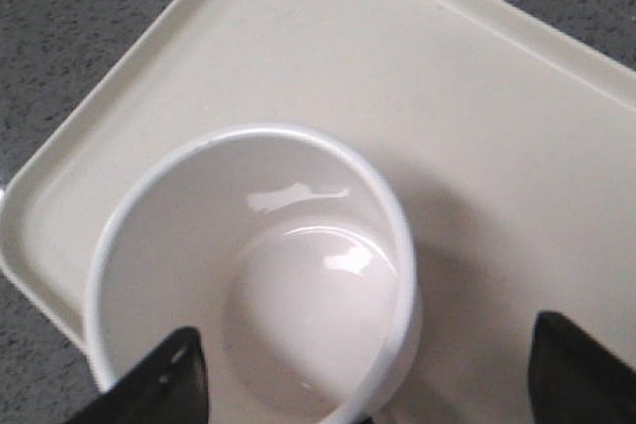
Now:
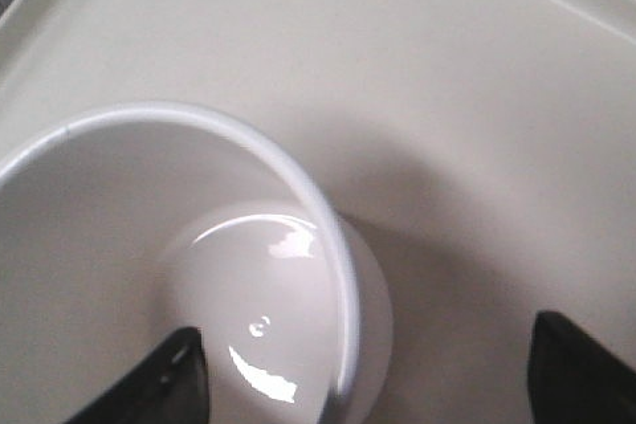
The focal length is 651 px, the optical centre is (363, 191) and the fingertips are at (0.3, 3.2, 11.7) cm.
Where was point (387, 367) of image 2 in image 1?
[415, 354]
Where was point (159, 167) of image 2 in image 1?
[262, 174]
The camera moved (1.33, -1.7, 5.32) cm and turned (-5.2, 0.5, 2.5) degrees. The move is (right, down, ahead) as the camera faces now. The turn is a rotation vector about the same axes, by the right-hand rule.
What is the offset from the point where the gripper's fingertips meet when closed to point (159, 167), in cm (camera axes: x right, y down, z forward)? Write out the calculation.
In image 1: (262, 174)
Lens distortion: small
Corrected for the turn = (262, 174) rotated by (5.2, -0.5, -2.5) degrees = (254, 119)
Shift in x = 254 - 159 = 95 px
Pixels from centre = 254 - 363 = -109 px
Depth = (focal length · move right - pixels from centre · move ahead) / shift = (651 · 1.33 - (-109) · 5.32) / 95 = (865.83 - (-579.88)) / 95 = 1445.71 / 95 = 15.2 cm
Right of the camera = (x - centre x) · depth / focal length = (159 - 363) · 15.2 / 651 = -4.8 cm
Down from the camera = (y - centre y) · depth / focal length = (167 - 191) · 15.2 / 651 = -0.6 cm
Offset = (right, down, depth) - fingertips = (-4.8, -0.6, 15.2) - (0.3, 3.2, 11.7) = (-5.1, -3.8, 3.5) cm
Would the fingertips close on that exact spot? no
